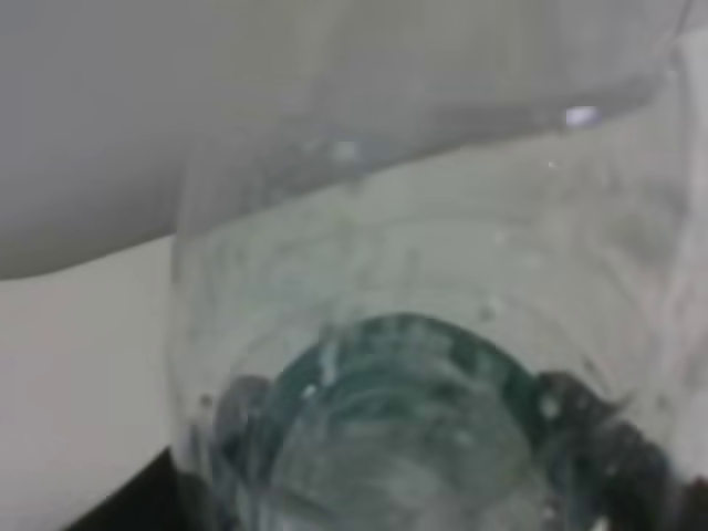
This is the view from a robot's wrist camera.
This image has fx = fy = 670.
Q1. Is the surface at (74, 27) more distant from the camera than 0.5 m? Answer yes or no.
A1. no

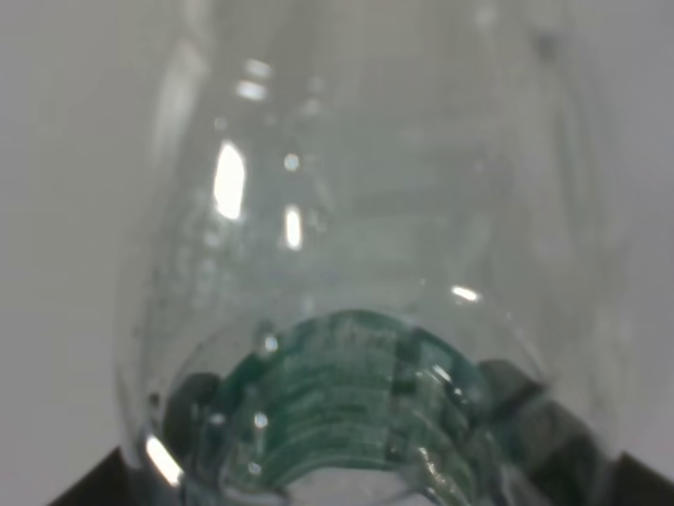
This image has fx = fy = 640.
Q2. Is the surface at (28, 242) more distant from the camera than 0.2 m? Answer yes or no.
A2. yes

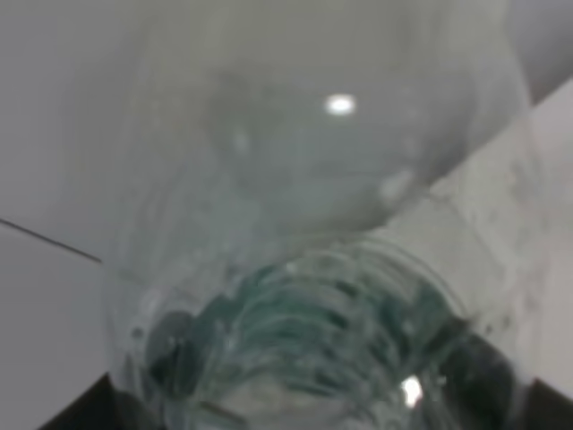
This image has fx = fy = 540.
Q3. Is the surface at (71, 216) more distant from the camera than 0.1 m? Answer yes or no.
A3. yes

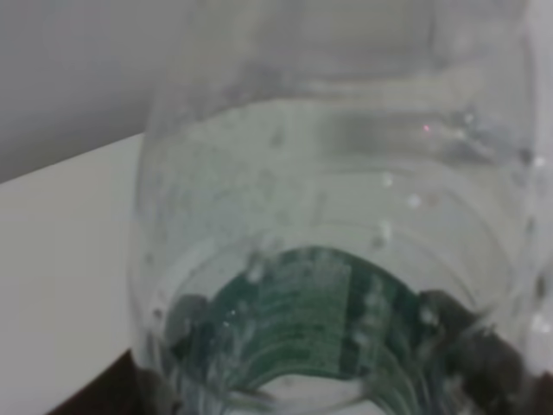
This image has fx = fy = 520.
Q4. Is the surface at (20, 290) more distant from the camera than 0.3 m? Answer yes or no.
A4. no

